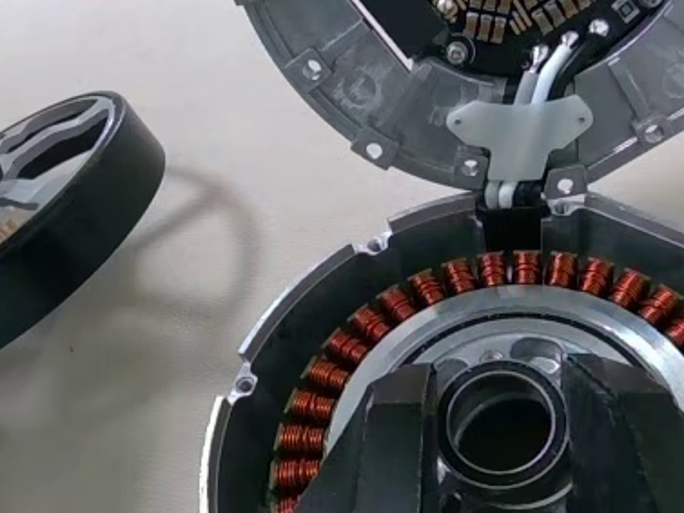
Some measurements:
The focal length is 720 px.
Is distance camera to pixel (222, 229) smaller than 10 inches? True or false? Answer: true
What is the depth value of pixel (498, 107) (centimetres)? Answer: It's roughly 11.7 centimetres from the lens.
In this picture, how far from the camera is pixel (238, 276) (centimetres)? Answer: I'd say 18.0 centimetres.
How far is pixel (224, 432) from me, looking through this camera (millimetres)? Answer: Looks like 115 millimetres.
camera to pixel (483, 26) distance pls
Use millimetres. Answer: 115 millimetres.
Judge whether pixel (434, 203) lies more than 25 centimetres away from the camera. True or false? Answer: false
